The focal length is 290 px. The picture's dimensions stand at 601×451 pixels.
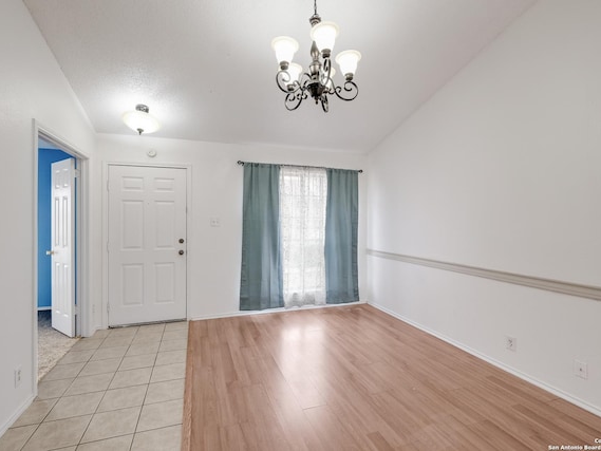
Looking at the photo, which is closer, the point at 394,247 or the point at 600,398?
the point at 600,398

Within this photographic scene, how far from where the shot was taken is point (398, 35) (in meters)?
2.49

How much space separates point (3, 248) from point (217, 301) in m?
2.38

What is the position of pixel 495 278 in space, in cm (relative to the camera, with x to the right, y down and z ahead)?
(181, 49, 267)

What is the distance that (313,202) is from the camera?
4.30m

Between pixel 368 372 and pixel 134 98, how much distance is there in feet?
11.5

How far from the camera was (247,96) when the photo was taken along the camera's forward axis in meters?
3.10

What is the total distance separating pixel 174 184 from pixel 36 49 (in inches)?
70.9

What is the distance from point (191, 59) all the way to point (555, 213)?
3266 mm

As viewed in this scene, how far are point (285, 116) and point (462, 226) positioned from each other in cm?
232

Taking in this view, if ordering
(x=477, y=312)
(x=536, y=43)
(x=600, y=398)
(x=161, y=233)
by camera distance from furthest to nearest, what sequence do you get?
1. (x=161, y=233)
2. (x=477, y=312)
3. (x=536, y=43)
4. (x=600, y=398)

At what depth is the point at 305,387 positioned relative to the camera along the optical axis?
2.30 meters

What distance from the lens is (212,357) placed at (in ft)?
9.18

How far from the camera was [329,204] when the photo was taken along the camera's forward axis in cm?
434

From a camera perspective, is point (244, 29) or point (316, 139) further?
point (316, 139)

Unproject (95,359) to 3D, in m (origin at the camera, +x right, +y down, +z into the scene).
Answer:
(-1.94, 1.27, 2.73)

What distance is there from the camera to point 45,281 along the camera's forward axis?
4193mm

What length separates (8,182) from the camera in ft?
6.09

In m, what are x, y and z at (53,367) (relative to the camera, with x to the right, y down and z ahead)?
(-2.22, 1.27, 2.59)

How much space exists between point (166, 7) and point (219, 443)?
9.70ft

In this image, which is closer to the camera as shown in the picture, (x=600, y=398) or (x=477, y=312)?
(x=600, y=398)

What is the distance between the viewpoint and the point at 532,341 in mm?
2369

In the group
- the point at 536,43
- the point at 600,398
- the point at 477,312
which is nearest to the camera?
the point at 600,398
